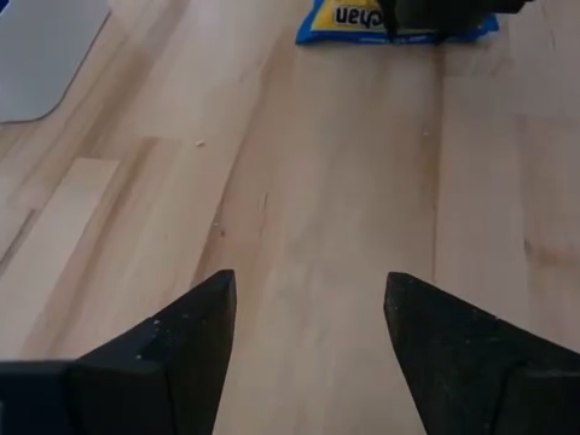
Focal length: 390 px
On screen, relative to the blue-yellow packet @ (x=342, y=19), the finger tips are lower.
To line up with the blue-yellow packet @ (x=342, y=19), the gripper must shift right.
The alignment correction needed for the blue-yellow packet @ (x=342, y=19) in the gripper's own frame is 1.6 in right and 4.0 in up.
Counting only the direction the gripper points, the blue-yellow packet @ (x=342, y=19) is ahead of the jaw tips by 10.1 in.
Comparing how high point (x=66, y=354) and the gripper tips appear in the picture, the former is lower.
